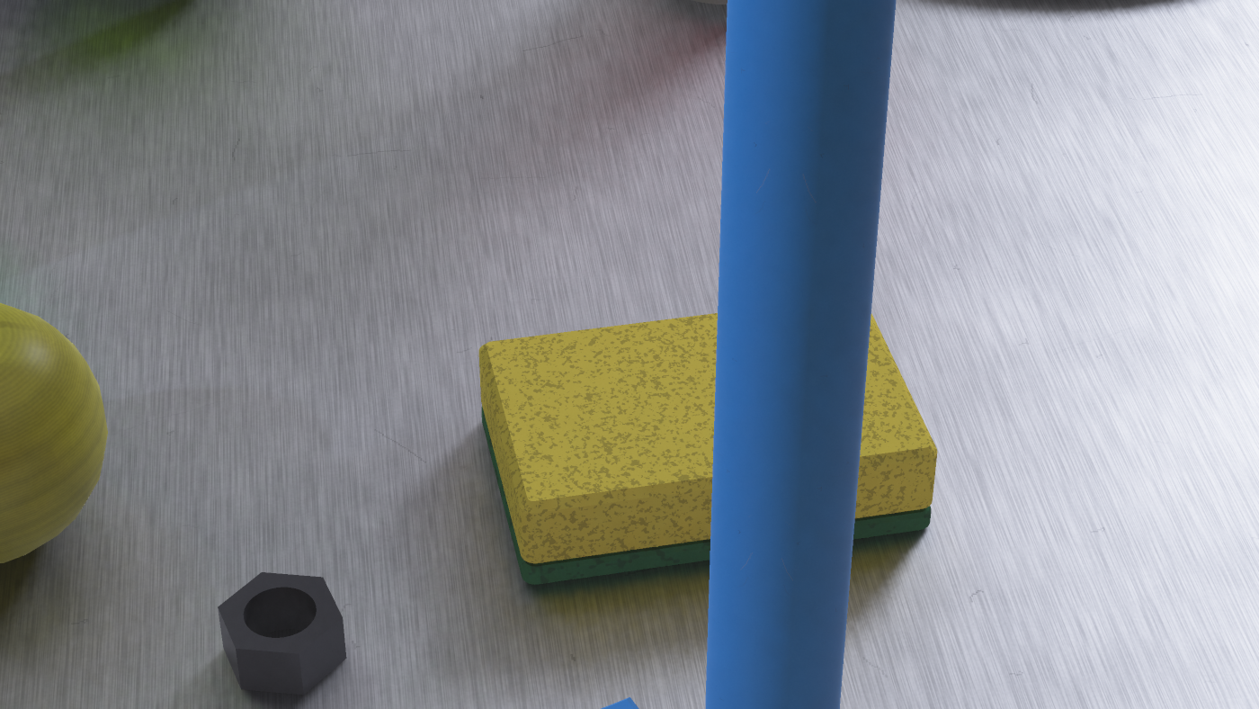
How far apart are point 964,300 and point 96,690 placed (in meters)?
0.266

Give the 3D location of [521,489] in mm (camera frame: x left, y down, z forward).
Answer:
(26, 32, 581)

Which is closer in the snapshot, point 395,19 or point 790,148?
point 790,148

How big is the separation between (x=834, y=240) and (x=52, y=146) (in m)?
0.437

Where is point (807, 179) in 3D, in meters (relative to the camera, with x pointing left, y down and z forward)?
(-0.026, -0.026, 0.355)

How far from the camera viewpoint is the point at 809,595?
407 mm

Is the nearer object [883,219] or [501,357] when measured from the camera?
[501,357]

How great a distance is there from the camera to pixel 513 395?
0.608 meters

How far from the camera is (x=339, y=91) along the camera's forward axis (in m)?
0.771

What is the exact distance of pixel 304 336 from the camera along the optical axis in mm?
670

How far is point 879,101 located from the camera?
35.3 cm

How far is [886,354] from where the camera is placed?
621 millimetres

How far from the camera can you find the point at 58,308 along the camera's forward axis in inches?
26.76

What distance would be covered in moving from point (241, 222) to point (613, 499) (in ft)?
0.617

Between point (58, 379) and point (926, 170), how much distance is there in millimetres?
284

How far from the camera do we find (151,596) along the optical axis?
23.15 inches

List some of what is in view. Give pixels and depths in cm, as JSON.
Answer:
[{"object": "nut", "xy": [280, 612], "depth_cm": 57.6}]

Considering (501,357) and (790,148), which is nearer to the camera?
(790,148)
